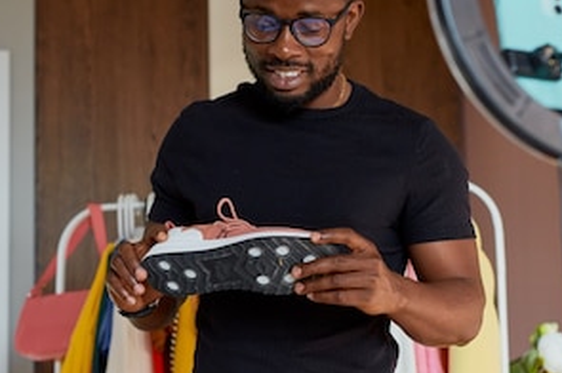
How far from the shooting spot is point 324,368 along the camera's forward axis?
1619 mm

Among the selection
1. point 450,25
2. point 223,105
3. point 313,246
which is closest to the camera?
point 450,25

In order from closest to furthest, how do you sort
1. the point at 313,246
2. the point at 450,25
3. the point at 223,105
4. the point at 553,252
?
the point at 450,25, the point at 313,246, the point at 223,105, the point at 553,252

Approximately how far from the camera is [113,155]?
4.46 metres

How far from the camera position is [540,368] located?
3409 mm

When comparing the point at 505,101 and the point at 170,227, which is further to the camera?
the point at 170,227

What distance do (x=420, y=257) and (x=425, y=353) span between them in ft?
4.65

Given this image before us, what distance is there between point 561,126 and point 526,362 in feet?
8.28

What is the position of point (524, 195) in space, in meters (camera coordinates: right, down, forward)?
(0.68, 0.02, 4.31)

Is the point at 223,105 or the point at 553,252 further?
the point at 553,252

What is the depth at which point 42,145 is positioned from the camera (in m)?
4.41

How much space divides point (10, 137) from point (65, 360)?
1110mm

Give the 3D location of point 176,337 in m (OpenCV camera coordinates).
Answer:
(-0.21, 0.31, 3.12)

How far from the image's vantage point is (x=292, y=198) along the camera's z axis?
1678 millimetres

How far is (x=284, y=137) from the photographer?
1.71m

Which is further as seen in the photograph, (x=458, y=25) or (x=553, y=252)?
(x=553, y=252)

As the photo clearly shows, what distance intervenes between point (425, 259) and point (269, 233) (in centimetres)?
24

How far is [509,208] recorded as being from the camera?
4.44 m

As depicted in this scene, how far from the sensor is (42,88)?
4.45 metres

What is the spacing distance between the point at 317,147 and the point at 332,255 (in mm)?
234

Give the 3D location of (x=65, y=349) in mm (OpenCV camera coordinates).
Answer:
(-500, 378, 3526)

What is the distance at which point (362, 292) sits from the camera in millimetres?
1472

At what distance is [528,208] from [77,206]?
1.28 meters
